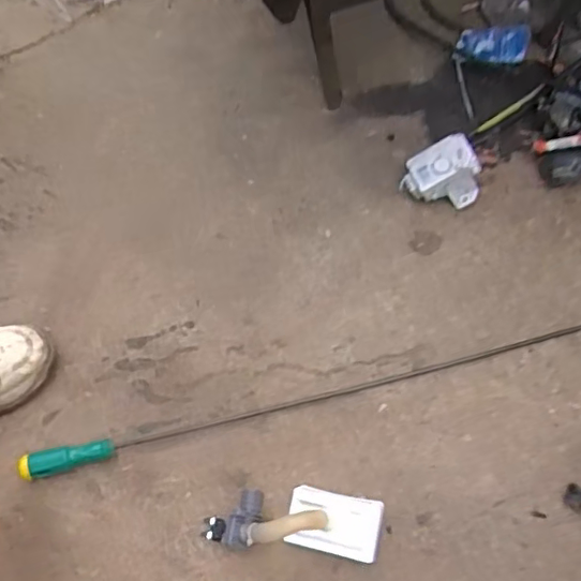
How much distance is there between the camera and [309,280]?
837 millimetres

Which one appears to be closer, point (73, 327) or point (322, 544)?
point (322, 544)

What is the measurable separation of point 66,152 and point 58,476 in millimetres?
519

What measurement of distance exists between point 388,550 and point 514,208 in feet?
1.561

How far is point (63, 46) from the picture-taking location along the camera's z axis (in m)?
1.093

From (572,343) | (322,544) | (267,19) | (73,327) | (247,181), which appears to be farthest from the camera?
(267,19)

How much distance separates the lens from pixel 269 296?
2.739 ft

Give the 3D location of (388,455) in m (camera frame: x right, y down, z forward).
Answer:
(0.116, 0.194, 0.721)

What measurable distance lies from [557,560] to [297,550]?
0.282m

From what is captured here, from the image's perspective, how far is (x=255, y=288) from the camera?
0.842m

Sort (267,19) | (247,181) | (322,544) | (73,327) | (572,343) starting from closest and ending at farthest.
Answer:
(322,544)
(572,343)
(73,327)
(247,181)
(267,19)

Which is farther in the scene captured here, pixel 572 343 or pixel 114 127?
pixel 114 127

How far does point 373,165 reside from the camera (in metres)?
0.898

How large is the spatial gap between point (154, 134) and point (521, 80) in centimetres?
57.5

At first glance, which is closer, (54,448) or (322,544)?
(322,544)

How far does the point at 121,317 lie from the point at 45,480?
0.739ft

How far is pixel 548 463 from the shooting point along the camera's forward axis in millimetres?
694

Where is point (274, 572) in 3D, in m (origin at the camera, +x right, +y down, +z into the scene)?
(-0.017, 0.316, 0.683)

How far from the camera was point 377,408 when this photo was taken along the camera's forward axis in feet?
2.440

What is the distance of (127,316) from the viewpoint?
2.737ft

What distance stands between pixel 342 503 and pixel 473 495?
0.150 meters

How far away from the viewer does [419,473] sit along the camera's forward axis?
2.319ft

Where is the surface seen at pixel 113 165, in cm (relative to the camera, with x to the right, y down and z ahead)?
(-28.1, -19.7, 96.5)
